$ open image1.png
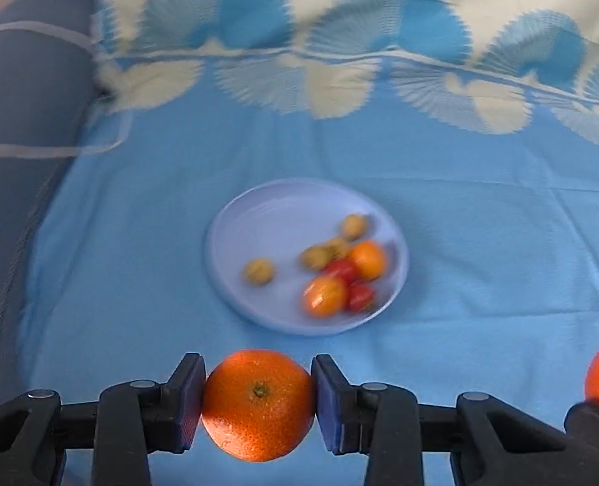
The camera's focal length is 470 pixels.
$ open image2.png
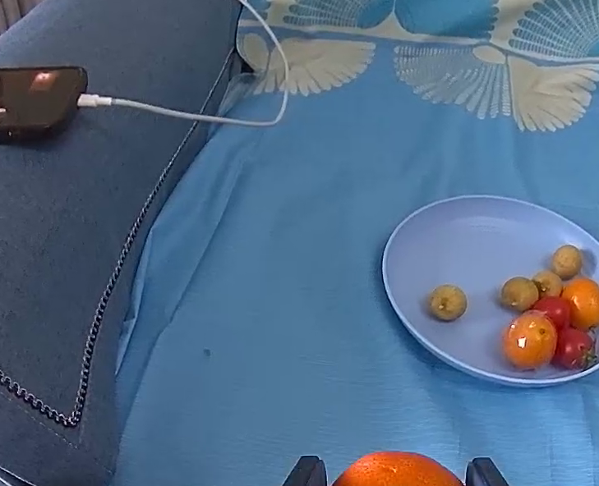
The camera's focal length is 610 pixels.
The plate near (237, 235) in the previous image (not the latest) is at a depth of 18.3 inches.
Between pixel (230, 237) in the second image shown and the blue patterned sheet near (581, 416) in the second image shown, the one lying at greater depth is pixel (230, 237) in the second image shown.
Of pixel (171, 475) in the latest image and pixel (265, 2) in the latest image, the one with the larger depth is pixel (265, 2) in the latest image.
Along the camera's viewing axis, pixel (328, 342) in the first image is 15.9 inches out.
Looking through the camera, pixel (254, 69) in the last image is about 28.3 inches away.
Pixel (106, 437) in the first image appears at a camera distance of 2.9 inches.
